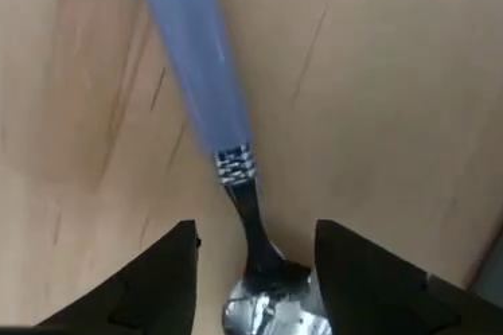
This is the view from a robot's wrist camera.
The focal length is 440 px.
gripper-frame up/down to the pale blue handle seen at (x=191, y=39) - Up: 4.7 cm.
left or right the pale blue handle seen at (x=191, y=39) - Left.
